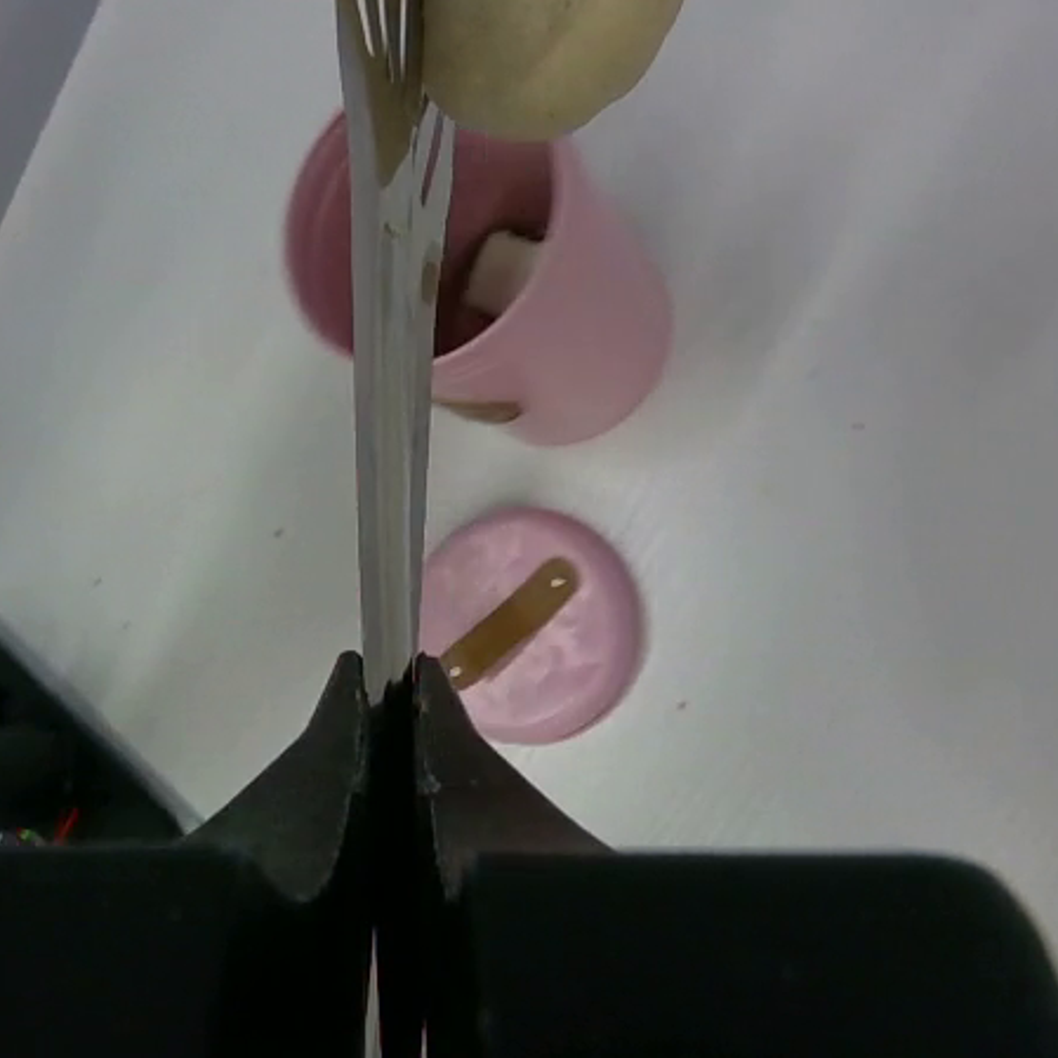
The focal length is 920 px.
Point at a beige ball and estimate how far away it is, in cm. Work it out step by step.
Location: (524, 55)
Edge pixels: (425, 58), (651, 58)
Apparent span = 651 - 425 = 226 px
Real span ~ 3.9 cm
Depth = focal length * real span / apparent span = 920 * 3.9 / 226 = 15.9 cm
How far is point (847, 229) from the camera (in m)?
0.38
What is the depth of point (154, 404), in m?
0.55
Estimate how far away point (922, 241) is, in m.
0.37
